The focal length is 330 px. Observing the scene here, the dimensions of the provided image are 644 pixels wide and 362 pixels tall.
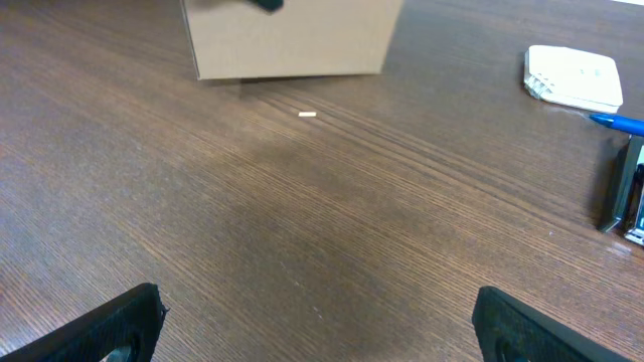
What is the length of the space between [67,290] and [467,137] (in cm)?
33.4

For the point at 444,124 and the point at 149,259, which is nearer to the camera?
the point at 149,259

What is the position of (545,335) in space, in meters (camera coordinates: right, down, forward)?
(0.046, 0.032, 0.066)

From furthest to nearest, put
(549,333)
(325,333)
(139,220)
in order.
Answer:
(139,220) > (325,333) > (549,333)

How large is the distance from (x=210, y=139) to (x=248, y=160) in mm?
49

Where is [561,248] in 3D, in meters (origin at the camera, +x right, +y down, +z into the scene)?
(0.167, 0.047, 0.223)

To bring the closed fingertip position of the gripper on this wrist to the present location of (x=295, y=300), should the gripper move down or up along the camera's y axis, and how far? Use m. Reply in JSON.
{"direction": "down", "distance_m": 0.043}

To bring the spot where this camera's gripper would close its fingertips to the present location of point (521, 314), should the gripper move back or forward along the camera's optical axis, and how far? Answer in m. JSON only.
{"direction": "back", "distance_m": 0.021}

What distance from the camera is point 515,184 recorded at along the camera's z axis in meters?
0.26

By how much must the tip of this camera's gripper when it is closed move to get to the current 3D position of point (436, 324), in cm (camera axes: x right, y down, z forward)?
(7.1, 5.2, 10.2)

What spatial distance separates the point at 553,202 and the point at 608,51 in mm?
252

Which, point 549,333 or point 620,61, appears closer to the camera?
point 549,333

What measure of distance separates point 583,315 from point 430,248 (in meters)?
0.09

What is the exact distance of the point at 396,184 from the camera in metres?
0.27

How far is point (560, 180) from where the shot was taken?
0.26m

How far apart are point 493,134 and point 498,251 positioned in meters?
0.12

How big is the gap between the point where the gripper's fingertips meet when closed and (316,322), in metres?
0.12

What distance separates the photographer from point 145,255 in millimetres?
235

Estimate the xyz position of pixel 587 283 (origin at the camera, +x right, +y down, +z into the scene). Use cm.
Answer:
(17.2, 6.6, 20.7)

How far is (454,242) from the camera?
0.754ft

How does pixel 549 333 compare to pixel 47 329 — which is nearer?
pixel 549 333

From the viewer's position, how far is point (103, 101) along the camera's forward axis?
355 mm

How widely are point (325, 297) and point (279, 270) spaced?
3.6 cm

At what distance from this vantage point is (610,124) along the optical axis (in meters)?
0.29

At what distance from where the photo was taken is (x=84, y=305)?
0.21 m

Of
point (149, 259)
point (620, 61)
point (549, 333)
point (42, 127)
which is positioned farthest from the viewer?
point (620, 61)

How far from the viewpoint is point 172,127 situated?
0.32 m
